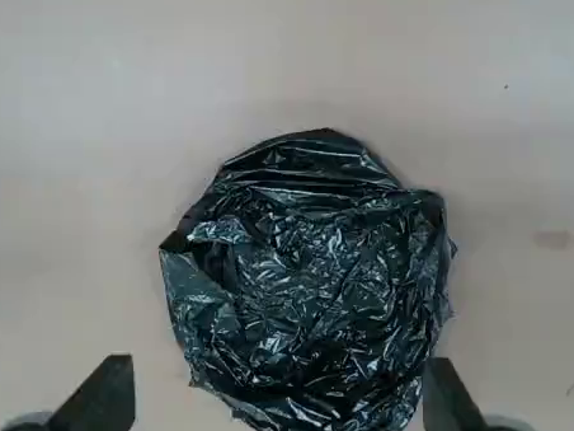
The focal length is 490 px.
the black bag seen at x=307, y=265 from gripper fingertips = 17 inches.
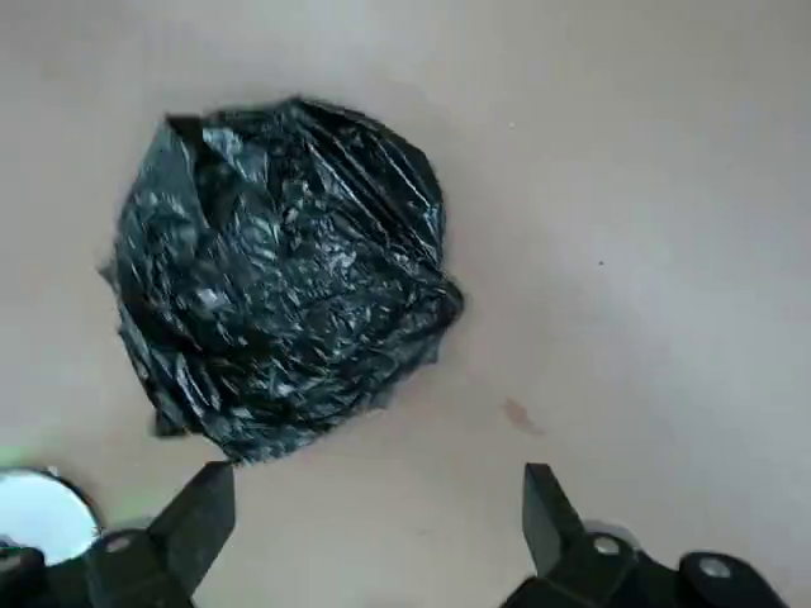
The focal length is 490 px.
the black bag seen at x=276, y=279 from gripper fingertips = 15 inches.
